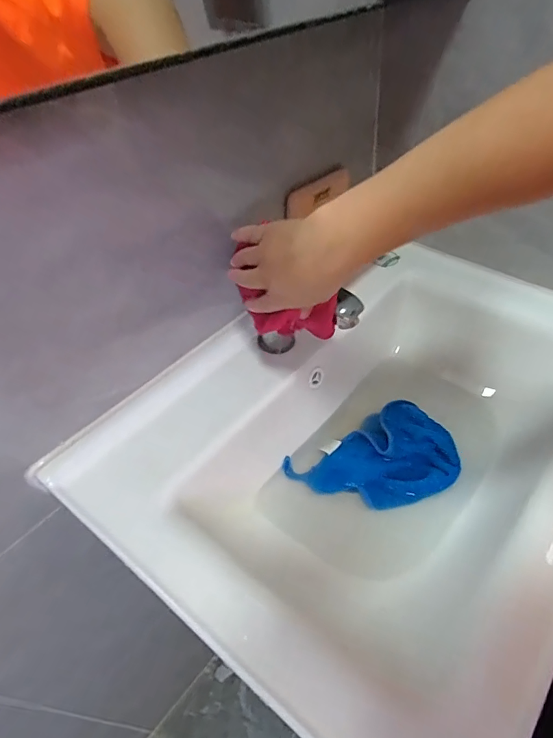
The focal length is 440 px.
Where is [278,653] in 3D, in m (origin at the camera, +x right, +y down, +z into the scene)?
(0.004, 0.229, 0.341)

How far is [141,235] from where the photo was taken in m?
0.463

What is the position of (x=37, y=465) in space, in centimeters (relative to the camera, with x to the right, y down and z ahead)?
(-23.3, 10.0, 47.3)

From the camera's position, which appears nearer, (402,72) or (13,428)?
(13,428)

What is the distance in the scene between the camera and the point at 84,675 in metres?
0.633

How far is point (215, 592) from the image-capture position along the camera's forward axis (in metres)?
0.382

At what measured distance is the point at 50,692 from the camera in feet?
2.032

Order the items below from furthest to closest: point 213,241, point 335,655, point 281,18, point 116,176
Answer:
point 281,18 > point 213,241 > point 116,176 > point 335,655

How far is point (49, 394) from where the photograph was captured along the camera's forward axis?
1.476 feet

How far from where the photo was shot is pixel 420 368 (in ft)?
2.045

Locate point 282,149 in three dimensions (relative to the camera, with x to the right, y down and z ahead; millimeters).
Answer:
(14, -263, 561)

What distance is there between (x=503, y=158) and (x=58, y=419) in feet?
1.458

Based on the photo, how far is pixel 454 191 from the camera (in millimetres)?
271

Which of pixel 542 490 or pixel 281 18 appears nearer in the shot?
pixel 542 490

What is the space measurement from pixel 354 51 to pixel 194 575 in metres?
0.612

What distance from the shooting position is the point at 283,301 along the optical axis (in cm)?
40.1

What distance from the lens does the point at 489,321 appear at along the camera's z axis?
60.3 centimetres

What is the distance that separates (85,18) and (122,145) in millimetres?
164

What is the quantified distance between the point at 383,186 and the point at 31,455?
40.4cm

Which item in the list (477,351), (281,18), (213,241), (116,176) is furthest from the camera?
(281,18)

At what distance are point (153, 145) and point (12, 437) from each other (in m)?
0.292

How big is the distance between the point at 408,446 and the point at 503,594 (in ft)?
0.685
